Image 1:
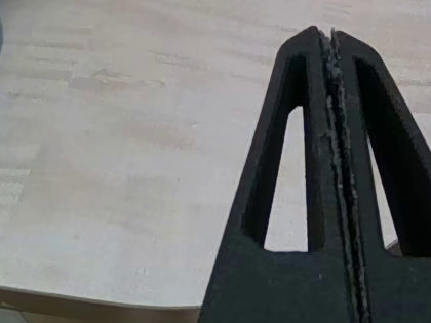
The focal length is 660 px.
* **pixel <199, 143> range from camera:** 28.2 centimetres
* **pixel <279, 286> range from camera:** 8.0 centimetres
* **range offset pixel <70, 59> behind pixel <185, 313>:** 7.5 centimetres
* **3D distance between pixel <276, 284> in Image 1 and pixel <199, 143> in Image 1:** 20.3 centimetres
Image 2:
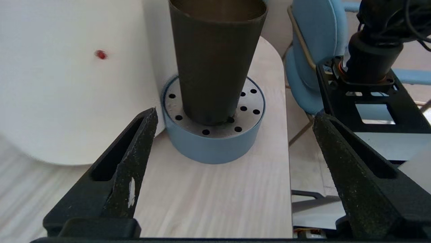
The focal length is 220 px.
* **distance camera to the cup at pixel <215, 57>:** 16.6 centimetres
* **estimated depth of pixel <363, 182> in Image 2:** 8.1 centimetres
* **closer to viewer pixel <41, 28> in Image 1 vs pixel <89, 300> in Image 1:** pixel <89, 300> in Image 1
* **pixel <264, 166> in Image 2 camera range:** 26.3 centimetres
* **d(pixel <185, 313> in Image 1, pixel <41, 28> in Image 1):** 16.7 centimetres
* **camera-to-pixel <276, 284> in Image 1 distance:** 8.0 centimetres
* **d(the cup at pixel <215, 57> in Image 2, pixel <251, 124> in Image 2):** 9.6 centimetres
